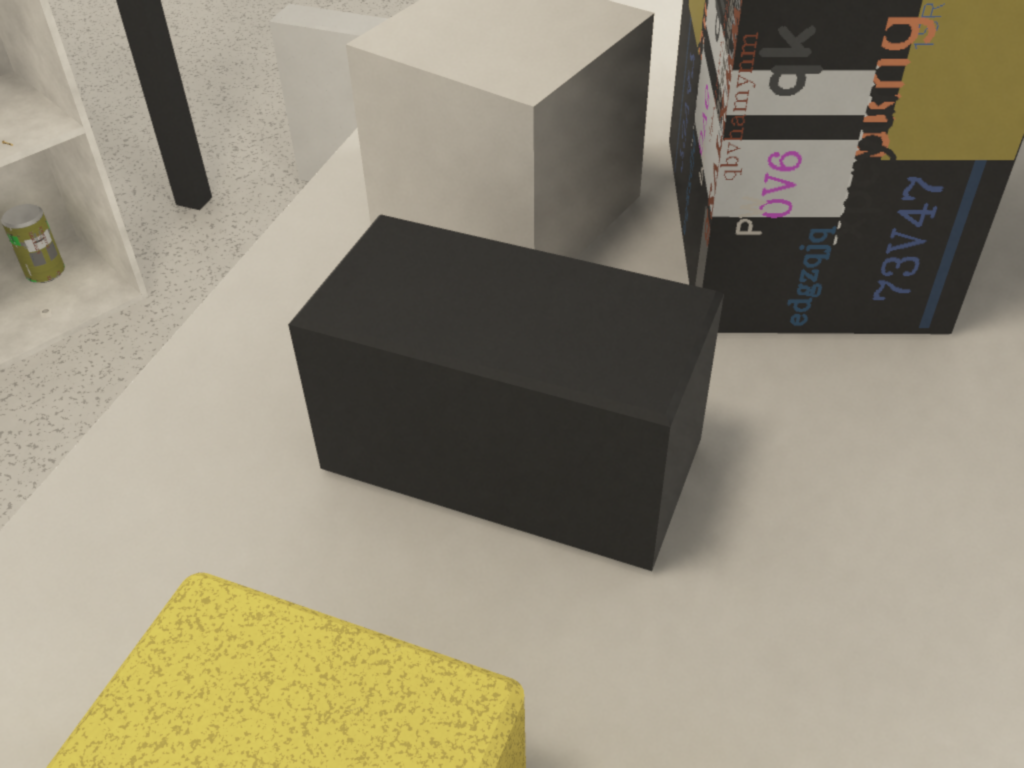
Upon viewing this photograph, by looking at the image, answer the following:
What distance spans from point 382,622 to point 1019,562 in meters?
0.139

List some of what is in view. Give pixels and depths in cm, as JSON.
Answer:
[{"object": "cube", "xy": [505, 117], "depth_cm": 26.2}]

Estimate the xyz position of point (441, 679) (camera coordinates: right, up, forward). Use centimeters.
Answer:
(-1.1, -4.7, 16.8)

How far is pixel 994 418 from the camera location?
0.260 metres

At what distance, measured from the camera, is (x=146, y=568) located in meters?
0.233

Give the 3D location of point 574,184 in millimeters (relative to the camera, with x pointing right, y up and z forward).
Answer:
(17, 55, 290)

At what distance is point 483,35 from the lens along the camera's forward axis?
282mm

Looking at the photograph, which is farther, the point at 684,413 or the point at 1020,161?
the point at 1020,161

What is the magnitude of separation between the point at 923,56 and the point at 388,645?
0.547 ft

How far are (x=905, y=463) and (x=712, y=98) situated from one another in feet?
0.329

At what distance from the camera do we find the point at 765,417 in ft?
0.860

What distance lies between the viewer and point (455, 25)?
0.940 ft

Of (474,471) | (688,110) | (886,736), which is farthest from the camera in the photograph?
(688,110)

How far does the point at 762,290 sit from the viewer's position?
0.896ft

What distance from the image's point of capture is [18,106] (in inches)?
62.27

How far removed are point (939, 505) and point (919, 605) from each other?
2.9 cm

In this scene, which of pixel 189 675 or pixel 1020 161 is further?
pixel 1020 161

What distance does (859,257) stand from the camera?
265 mm
